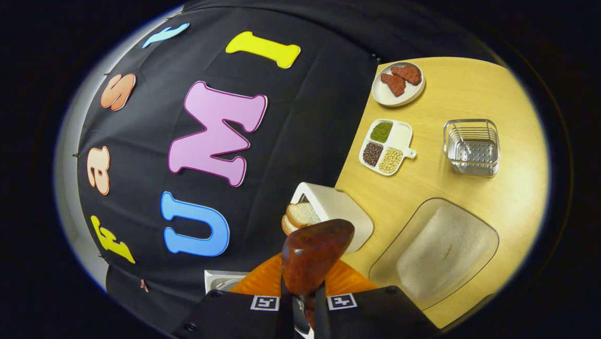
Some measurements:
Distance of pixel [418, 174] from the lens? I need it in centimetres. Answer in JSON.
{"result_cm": 29.9}
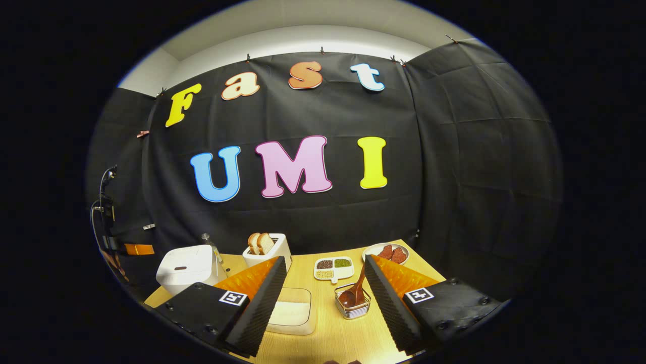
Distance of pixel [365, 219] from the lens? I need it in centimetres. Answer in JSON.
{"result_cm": 86.9}
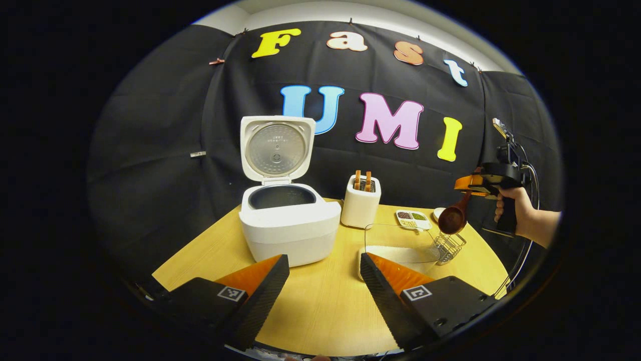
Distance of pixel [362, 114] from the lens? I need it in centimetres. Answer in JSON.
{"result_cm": 72.0}
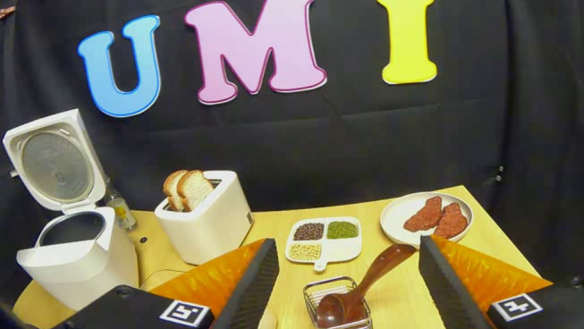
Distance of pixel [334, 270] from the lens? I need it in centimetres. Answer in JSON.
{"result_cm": 51.3}
